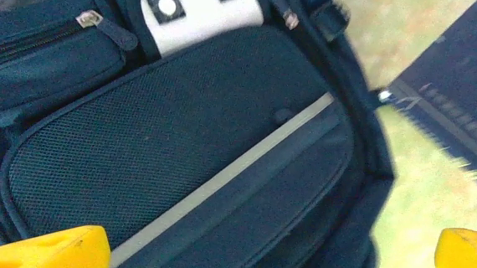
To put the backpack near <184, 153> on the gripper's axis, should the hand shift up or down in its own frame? down
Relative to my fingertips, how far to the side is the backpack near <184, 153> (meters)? left 0.061m
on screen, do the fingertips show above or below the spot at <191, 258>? above
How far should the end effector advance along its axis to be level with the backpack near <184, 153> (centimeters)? 11.8cm
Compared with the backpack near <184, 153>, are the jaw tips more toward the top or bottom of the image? bottom
